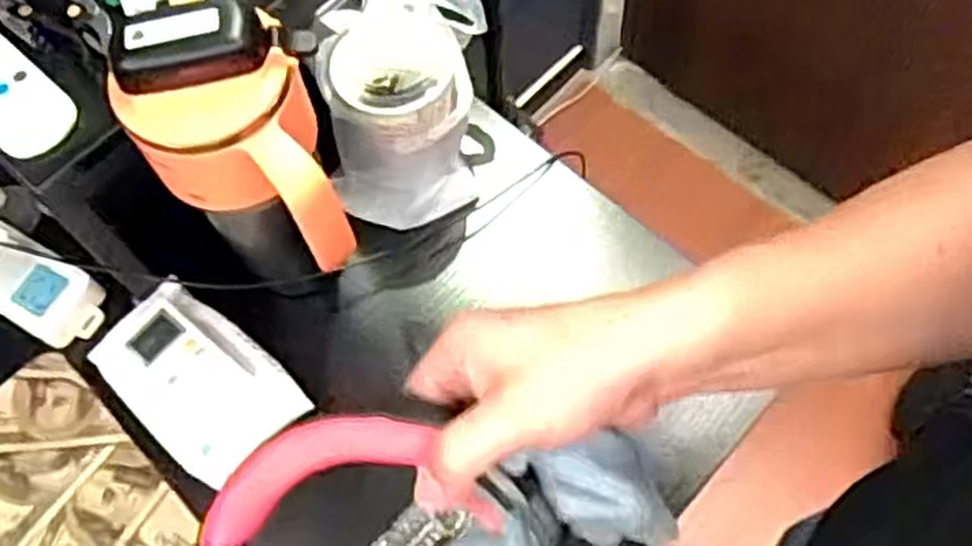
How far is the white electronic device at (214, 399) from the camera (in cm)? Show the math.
Edge pixels: (134, 306), (259, 446)
Physical size ≈ 13.1 cm
Apparent size = sqrt((259 - 134)^2 + (446 - 306)^2) = 188 px
Focal length ≈ 900 px
Distance = focal length * physical size / apparent size = 900 * 13.1 / 188 = 62.7 cm
